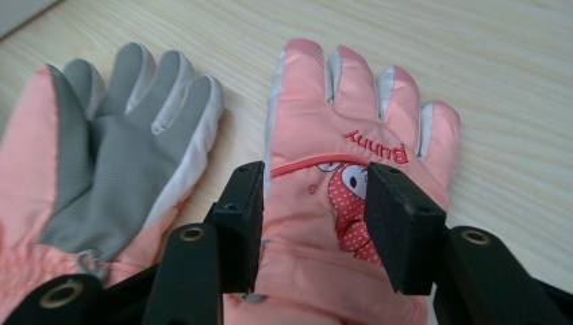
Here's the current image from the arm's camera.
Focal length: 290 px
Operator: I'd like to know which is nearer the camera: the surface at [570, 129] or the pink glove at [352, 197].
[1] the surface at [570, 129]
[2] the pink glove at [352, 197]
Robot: [2] the pink glove at [352, 197]
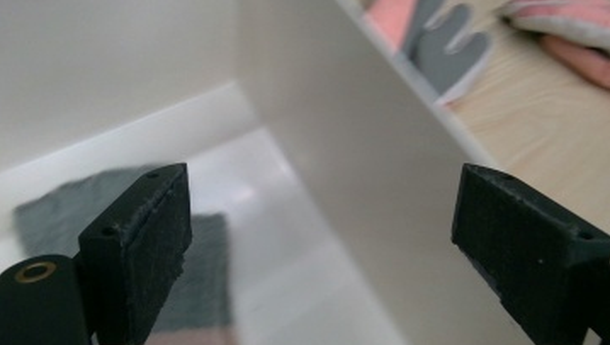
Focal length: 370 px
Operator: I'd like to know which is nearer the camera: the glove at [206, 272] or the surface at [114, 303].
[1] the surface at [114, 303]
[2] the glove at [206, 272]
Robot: [1] the surface at [114, 303]
